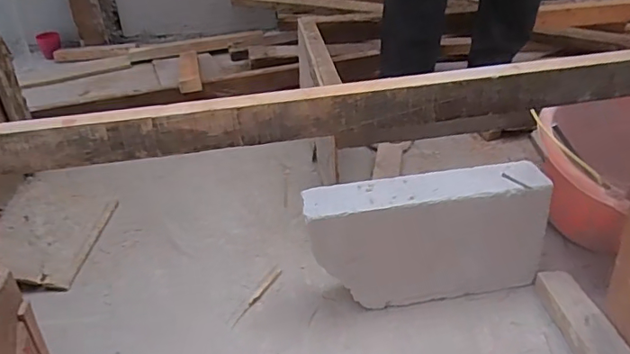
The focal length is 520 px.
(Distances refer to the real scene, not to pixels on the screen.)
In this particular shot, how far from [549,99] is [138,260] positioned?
0.803m

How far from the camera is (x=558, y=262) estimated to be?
3.083 feet

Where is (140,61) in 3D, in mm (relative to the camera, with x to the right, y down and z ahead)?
(-640, -430, 1863)

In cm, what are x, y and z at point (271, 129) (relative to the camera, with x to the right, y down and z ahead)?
(-3.4, -3.9, 39.9)

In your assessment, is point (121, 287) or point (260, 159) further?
point (260, 159)

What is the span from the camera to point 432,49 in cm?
124.2

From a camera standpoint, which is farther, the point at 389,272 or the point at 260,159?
the point at 260,159

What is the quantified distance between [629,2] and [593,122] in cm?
82.1

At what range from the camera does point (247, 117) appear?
39.1 cm

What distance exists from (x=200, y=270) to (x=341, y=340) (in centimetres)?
29.5

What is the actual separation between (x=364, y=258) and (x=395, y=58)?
0.624m

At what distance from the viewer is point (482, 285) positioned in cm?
86.7

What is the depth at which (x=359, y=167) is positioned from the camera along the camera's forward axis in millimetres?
1145

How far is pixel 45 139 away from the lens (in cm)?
37.8

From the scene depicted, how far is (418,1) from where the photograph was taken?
45.67 inches

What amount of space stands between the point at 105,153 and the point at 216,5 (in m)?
1.738

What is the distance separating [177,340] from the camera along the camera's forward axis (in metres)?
0.827

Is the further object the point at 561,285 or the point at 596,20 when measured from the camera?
the point at 596,20

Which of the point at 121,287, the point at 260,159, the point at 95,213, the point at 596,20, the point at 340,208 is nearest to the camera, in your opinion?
the point at 340,208

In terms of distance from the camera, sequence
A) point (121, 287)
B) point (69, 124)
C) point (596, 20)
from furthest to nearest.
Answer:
1. point (596, 20)
2. point (121, 287)
3. point (69, 124)

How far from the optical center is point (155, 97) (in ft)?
4.683

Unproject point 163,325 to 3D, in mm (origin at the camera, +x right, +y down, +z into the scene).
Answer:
(-240, 228, 857)

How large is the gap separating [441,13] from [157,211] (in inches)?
31.35
